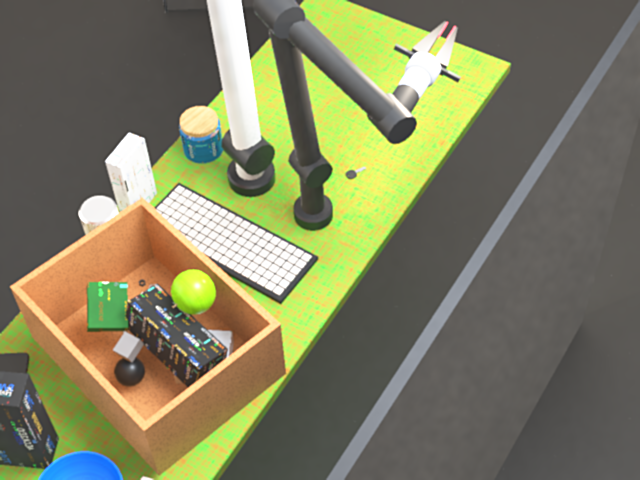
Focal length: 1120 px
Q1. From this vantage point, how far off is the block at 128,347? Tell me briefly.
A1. I'd say 2.03 metres.

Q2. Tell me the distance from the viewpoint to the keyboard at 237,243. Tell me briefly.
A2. I'd estimate 2.26 metres.

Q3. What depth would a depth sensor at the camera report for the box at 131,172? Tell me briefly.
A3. About 2.24 metres from the camera.

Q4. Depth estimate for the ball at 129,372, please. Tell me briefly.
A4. Around 2.04 metres.

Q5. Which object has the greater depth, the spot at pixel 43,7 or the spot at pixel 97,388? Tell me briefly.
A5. The spot at pixel 43,7, it's more distant.

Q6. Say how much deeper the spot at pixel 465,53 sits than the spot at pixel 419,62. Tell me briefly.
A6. Just about 0.58 metres.

